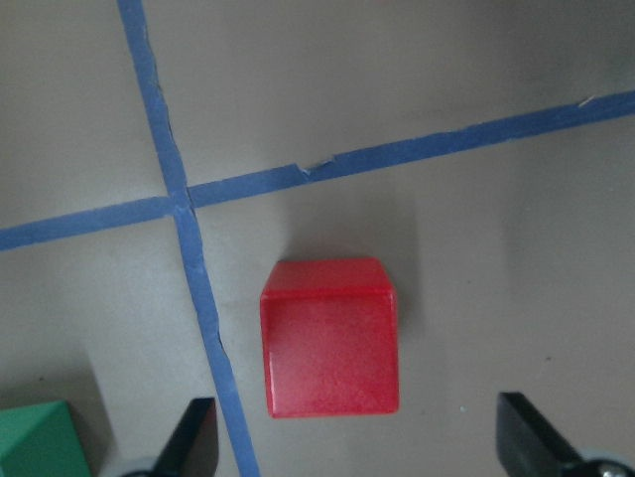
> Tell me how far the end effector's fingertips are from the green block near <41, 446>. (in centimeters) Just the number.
14.6
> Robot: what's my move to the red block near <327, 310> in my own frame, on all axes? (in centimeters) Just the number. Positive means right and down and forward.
-0.9, -3.1, 0.9
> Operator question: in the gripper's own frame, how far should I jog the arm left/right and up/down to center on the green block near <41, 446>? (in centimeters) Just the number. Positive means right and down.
-13.6, 3.9
